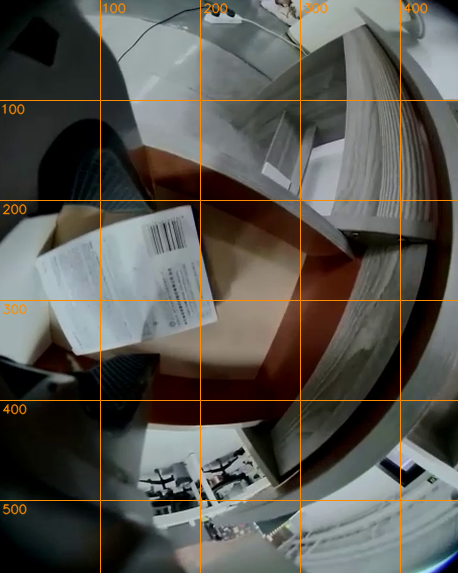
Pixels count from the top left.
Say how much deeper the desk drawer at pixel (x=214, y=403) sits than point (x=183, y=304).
Roughly 3.4 cm.

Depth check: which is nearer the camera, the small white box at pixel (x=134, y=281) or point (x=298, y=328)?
The small white box at pixel (x=134, y=281) is the nearer one.

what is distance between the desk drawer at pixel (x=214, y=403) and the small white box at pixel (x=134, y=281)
Estimated: 14.0 cm.

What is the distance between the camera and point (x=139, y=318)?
It's roughly 9.3 cm from the lens.

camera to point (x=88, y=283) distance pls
Somewhere near 7.8 cm.

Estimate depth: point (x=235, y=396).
It's about 15.2 cm away.

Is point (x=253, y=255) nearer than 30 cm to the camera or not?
Yes.

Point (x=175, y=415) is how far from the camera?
10.7 cm.

